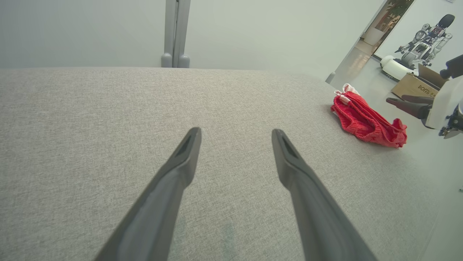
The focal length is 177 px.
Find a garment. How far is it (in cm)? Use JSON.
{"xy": [363, 121], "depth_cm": 36.1}
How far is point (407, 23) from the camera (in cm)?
303.9
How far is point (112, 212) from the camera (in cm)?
15.1
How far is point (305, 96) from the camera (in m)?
0.44
